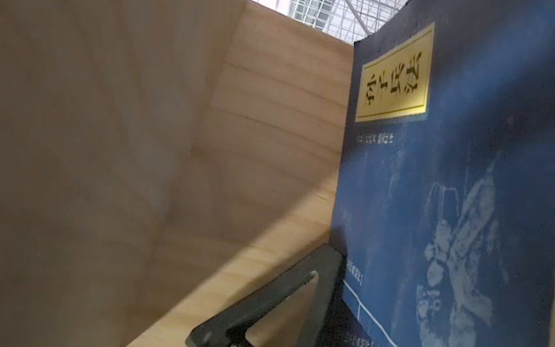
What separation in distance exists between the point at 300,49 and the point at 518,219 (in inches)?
7.50

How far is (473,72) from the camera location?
0.113 meters

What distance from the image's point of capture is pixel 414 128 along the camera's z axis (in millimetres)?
151

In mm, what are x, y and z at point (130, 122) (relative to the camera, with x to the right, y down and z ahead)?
(-41, -14, 140)

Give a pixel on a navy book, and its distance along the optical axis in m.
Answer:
(469, 195), 0.105 m

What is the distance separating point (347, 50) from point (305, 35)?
0.089 feet

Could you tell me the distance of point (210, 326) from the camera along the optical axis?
224mm

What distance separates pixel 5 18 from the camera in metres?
0.074

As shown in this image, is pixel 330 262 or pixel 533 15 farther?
pixel 330 262

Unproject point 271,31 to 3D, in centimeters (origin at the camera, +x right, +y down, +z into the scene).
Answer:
(-0.1, -7.8, 25.1)

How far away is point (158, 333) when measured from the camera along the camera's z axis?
0.232 m

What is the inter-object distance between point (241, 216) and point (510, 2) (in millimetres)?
176

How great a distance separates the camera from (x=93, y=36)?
99 millimetres

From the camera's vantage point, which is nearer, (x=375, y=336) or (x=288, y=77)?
(x=375, y=336)

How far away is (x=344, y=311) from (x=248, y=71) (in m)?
0.135

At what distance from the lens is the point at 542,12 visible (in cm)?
8.3

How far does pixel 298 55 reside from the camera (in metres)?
0.252

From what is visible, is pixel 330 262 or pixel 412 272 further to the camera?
pixel 330 262
